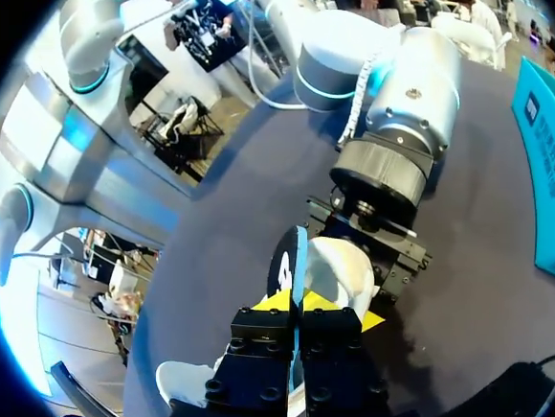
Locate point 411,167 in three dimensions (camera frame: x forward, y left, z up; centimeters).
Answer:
(9.8, -7.9, 2.5)

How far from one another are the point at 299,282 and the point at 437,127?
0.560ft

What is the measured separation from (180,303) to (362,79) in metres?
0.439

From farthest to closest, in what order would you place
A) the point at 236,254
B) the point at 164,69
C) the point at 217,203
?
the point at 164,69, the point at 217,203, the point at 236,254

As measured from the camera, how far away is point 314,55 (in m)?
0.175

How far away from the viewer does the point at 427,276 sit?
17.0 centimetres

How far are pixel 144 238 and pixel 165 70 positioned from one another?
227.1cm

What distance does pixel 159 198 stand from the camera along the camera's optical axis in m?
0.645

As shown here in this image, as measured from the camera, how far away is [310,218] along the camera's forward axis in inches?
8.04

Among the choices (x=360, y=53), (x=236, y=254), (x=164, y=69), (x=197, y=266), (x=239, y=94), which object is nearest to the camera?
(x=360, y=53)

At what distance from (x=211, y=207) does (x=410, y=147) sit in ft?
1.132

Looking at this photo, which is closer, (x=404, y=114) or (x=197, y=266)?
(x=404, y=114)

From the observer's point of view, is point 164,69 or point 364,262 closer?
point 364,262

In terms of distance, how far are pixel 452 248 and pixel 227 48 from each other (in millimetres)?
1627

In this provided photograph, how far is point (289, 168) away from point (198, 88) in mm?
2932

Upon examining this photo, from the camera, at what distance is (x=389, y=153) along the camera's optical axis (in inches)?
4.02

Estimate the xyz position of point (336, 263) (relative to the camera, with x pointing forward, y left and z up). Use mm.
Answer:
(110, -34, -32)

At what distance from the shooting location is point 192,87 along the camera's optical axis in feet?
7.676

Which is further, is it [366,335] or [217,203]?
[217,203]

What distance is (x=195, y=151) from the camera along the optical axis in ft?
7.097

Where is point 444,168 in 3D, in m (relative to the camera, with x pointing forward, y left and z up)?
(0.207, -0.232, 0.060)

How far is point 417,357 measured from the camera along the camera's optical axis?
0.132 meters

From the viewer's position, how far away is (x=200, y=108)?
176.2 cm
